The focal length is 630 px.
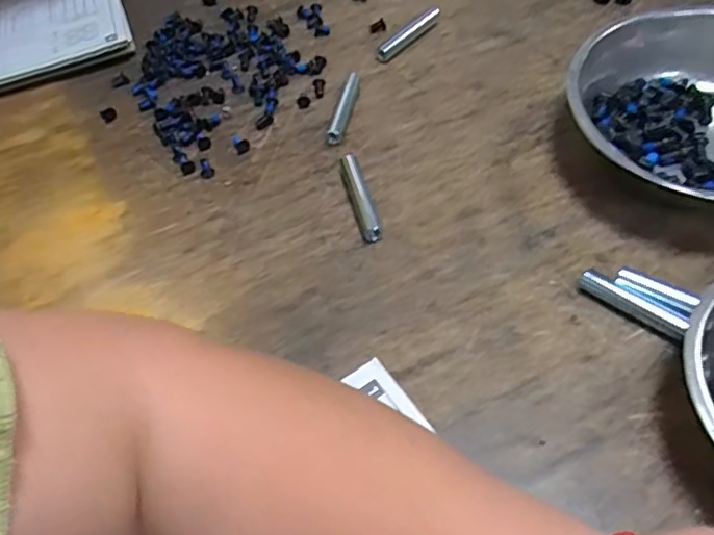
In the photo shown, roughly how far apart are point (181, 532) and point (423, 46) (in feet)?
1.821

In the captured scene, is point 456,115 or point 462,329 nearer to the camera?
point 462,329

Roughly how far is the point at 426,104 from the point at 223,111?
19.6 centimetres

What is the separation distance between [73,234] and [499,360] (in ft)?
1.190

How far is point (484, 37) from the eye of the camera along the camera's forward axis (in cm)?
66.2

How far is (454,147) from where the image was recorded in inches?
22.22

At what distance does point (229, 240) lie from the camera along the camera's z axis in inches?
20.47

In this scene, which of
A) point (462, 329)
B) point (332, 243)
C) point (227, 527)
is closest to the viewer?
point (227, 527)

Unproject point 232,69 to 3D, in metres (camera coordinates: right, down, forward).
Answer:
(-0.128, -0.205, 0.654)

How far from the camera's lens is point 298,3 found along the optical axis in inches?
28.59

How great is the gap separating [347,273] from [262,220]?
94mm

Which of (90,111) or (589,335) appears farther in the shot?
(90,111)

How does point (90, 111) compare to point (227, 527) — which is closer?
point (227, 527)

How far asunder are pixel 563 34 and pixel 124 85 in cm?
45.5

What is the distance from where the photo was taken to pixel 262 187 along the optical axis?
552mm

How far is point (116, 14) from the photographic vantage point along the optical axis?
722mm

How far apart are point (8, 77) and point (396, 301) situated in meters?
0.493

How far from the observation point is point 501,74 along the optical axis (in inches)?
24.52

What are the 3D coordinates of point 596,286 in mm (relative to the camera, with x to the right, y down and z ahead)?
(172, 14, 454)

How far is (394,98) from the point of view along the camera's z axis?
2.007 ft

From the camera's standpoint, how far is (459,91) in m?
0.612

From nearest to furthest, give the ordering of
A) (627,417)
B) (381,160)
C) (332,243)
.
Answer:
(627,417), (332,243), (381,160)

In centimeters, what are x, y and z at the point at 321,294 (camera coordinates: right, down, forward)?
(-2.7, 2.0, 47.8)
